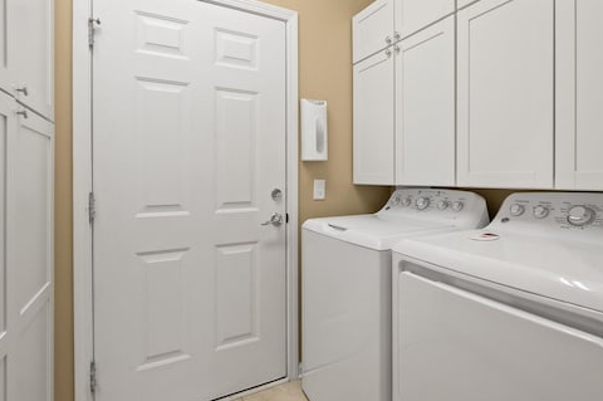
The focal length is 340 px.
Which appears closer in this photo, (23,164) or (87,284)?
(23,164)

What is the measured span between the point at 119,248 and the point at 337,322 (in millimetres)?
1074

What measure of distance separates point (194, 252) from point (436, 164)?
4.23ft

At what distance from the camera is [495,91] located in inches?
50.8

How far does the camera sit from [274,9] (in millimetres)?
1923

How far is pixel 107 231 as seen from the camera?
1.63 m

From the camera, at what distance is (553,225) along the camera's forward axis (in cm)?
125

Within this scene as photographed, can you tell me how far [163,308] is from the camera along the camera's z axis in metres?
1.75

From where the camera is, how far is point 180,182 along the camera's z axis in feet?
5.73

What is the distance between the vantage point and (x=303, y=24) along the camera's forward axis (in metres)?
2.02

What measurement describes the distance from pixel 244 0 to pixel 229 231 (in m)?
1.27

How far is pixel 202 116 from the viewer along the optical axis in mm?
1772

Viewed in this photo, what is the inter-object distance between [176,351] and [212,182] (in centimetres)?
87

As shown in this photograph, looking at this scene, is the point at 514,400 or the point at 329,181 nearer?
the point at 514,400

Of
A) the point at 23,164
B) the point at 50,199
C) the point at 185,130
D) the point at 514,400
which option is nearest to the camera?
the point at 514,400

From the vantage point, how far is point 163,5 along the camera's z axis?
5.50 feet

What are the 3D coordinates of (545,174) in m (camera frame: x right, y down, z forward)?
(0.86, -0.09, 1.14)

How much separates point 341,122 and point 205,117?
0.85m

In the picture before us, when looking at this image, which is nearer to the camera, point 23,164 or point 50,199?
point 23,164

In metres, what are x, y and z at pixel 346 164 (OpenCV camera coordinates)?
(0.30, -0.24, 2.20)

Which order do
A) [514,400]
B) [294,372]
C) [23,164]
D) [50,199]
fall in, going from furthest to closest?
[294,372]
[50,199]
[23,164]
[514,400]

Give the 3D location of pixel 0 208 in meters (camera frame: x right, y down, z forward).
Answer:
(-0.79, 0.02, 0.94)

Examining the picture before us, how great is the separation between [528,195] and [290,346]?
1501mm
